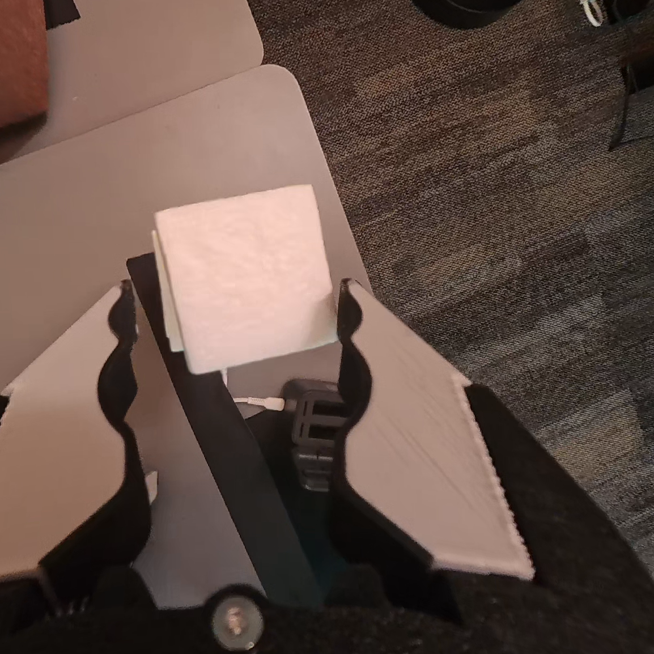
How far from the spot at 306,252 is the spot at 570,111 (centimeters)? Close to 151.6 centimeters.
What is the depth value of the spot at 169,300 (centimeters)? Close to 13.3 centimeters.
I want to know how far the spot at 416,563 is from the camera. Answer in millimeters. Maybe 66 millimeters.
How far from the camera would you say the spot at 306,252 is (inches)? Maybe 5.4 inches.
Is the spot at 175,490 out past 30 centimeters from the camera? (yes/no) Yes
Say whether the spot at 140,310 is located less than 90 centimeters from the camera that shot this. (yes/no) Yes
